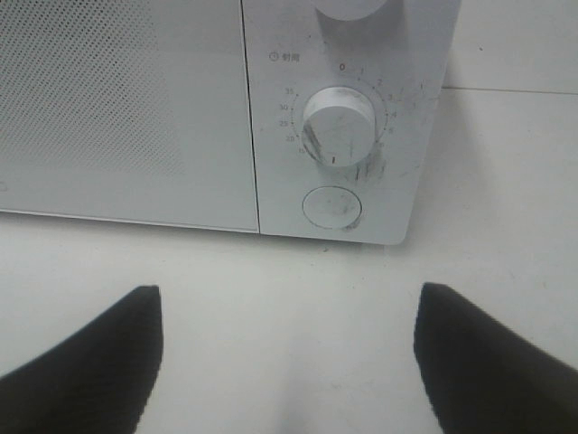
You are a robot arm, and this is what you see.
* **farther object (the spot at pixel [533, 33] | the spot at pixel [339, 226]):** the spot at pixel [533, 33]
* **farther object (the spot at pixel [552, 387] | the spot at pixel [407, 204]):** the spot at pixel [407, 204]
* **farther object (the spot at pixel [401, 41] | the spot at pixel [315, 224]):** the spot at pixel [315, 224]
